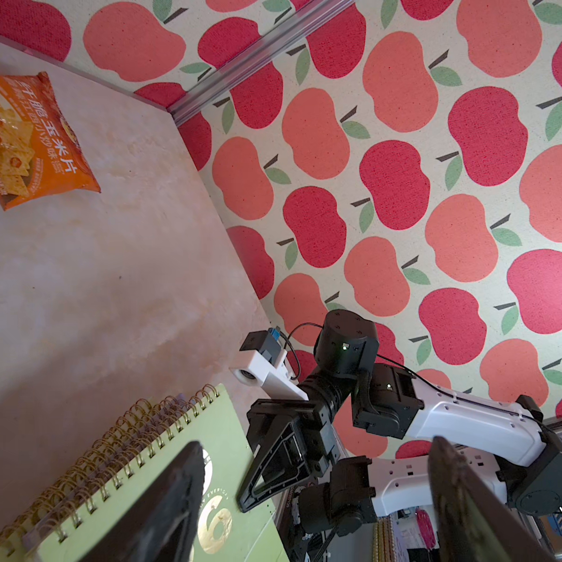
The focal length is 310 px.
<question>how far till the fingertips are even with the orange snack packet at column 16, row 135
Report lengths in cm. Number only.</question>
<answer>26.3</answer>
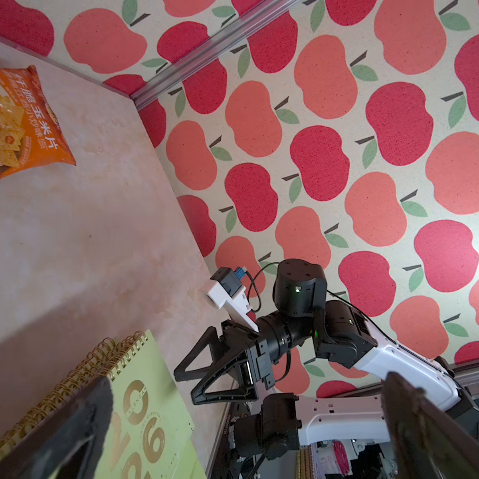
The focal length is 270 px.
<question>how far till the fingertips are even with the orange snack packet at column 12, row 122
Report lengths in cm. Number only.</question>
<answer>27.3</answer>
